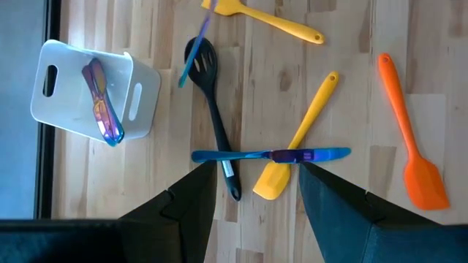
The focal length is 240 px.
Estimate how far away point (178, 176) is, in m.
0.406
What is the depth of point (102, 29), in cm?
45.6
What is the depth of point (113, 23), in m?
0.449
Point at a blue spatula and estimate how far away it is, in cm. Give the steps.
Location: (270, 155)
Edges: (191, 157), (347, 155)
Apparent size = sqrt((347 - 191)^2 + (157 - 155)^2) = 156 px
Actual size ≈ 22.8 cm
Depth = focal length * actual size / apparent size = 240 * 22.8 / 156 = 35.1 cm
